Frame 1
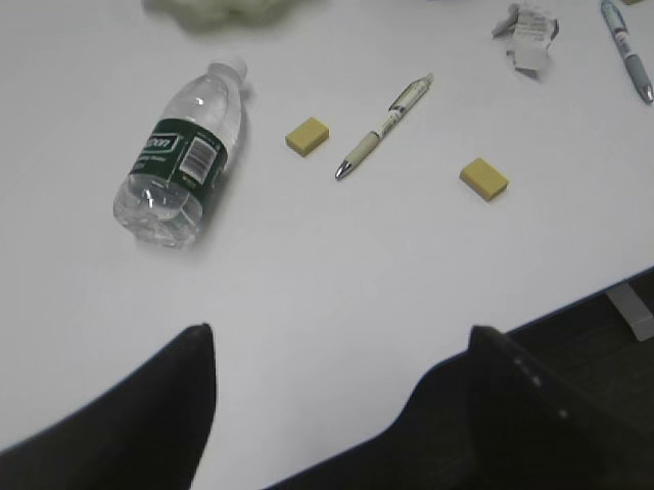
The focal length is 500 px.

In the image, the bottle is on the left.
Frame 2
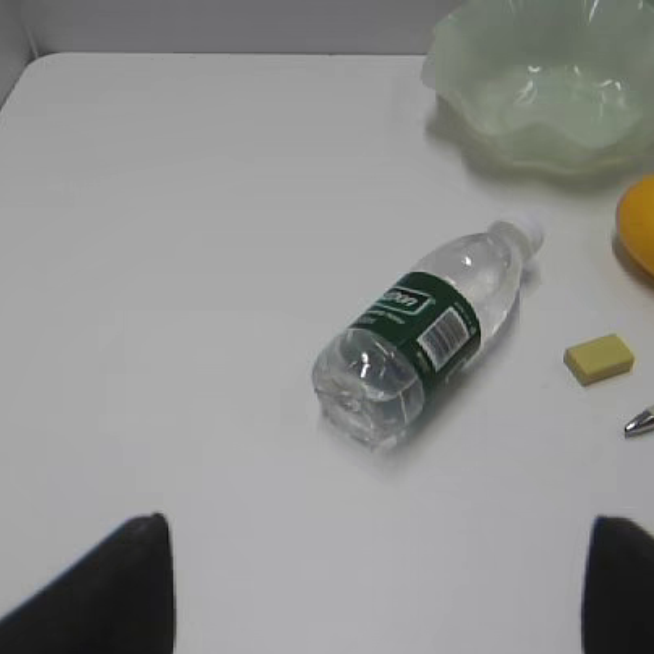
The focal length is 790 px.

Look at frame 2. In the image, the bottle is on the right.
